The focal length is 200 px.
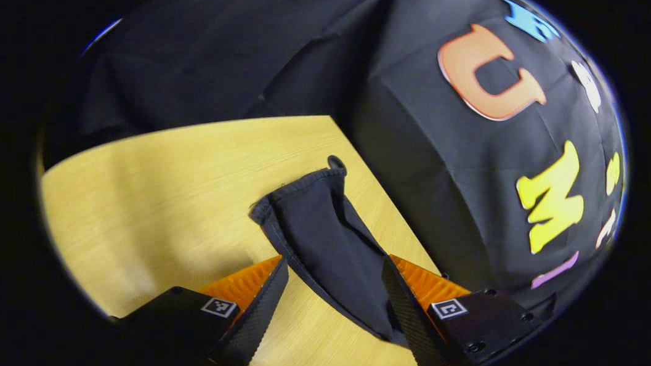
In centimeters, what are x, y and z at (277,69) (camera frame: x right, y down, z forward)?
(-16.6, -42.0, 53.3)

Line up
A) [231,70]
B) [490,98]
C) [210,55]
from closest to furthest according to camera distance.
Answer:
[490,98], [210,55], [231,70]

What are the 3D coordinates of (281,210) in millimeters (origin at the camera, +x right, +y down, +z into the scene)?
(-54, 38, 233)

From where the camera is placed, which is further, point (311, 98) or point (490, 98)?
point (311, 98)

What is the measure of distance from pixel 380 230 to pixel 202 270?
36.0 cm

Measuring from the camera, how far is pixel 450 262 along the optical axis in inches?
20.91

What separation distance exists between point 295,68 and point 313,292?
2.221 ft

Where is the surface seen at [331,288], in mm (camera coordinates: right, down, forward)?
(4, 153, 220)

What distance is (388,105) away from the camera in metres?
0.468

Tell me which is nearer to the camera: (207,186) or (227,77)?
(207,186)

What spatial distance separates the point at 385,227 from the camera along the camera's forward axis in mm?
441

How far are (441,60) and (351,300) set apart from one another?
62.8 centimetres

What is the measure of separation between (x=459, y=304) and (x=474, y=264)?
65.4 cm

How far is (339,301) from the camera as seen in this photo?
8.46 inches

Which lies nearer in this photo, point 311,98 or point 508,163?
point 508,163

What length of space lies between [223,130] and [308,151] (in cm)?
18.0

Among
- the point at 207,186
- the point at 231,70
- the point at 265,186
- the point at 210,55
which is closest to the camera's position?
the point at 207,186

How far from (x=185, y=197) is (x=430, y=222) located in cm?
59.9

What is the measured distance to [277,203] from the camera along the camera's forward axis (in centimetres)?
23.5

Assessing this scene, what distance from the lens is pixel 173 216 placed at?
0.474ft

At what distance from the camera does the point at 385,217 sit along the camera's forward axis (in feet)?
1.538

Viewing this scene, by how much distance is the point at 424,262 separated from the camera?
49.9 centimetres

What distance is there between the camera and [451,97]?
38.1cm
